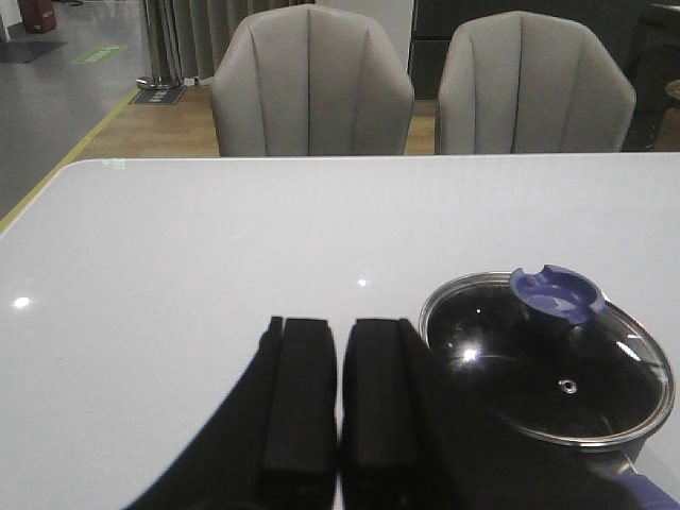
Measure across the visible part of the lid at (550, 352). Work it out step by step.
True size ~ 17.1 cm
Endpoints: (462, 277), (646, 435)
Size in pixels = sqrt((646 - 462)**2 + (435 - 277)**2) = 243 px
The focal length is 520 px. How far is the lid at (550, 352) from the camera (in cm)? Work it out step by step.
Distance from the camera = focal length * true size / size in pixels = 520 * 17.1 / 243 = 36.6 cm
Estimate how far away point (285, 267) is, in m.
0.606
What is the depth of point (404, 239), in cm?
66.6
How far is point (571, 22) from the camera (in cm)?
131.3
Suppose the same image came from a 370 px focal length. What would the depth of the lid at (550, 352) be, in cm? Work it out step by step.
Distance from the camera = focal length * true size / size in pixels = 370 * 17.1 / 243 = 26.0 cm
